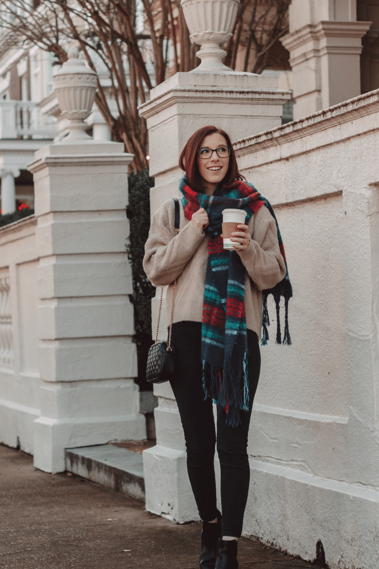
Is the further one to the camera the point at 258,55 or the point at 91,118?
the point at 91,118

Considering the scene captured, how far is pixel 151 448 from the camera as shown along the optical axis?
27.1ft

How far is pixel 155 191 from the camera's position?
27.8 feet

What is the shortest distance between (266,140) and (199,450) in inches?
67.5

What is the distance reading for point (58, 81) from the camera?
1108 cm

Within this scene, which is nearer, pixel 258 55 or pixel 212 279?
pixel 212 279

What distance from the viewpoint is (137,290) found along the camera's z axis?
1088 centimetres

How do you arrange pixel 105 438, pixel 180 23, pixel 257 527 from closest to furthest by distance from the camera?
pixel 257 527 → pixel 105 438 → pixel 180 23

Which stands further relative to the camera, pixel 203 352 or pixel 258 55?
pixel 258 55

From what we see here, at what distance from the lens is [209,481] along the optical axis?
6.03 metres

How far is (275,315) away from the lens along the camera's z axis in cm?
720

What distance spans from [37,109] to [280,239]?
3404 centimetres

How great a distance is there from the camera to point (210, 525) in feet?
20.0

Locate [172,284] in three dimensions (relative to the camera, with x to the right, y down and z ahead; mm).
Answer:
(-71, 0, 5986)

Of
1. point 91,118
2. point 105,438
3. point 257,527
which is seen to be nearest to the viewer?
point 257,527

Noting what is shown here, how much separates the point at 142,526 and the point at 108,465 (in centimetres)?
173

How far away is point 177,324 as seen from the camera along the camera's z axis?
5.91 m

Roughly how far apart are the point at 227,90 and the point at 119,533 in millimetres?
2456

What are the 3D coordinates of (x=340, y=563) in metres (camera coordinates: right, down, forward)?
(0.65, 1.20, 6.04)

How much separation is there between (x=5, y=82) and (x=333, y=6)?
32.6 m

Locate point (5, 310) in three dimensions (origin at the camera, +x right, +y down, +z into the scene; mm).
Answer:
(-1794, 252, 13677)

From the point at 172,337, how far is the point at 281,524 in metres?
1.29

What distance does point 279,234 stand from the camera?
5930mm
